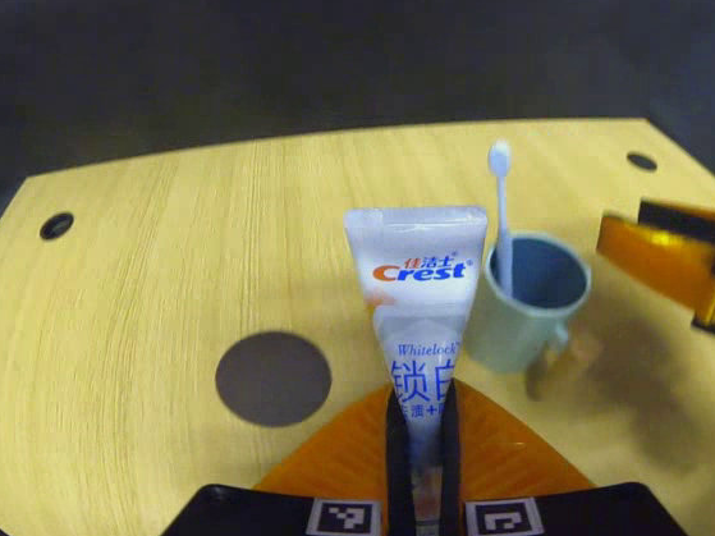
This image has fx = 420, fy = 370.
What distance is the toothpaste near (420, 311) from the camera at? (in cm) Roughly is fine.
11 cm

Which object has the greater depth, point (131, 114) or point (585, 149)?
Point (585, 149)

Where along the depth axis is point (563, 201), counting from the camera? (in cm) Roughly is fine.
46 cm

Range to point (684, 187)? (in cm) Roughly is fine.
50 cm

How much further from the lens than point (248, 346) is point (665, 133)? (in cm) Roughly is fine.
30 cm

